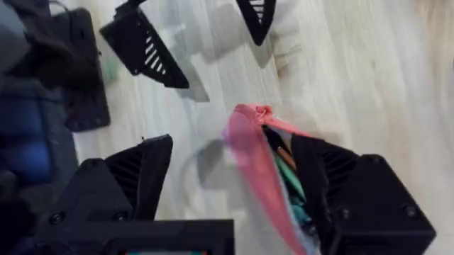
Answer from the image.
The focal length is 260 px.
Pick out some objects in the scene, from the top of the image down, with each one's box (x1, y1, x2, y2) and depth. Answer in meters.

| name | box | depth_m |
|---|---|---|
| pink pencil case | [223, 104, 317, 255] | 0.347 |
| orange pencil | [277, 147, 297, 171] | 0.373 |

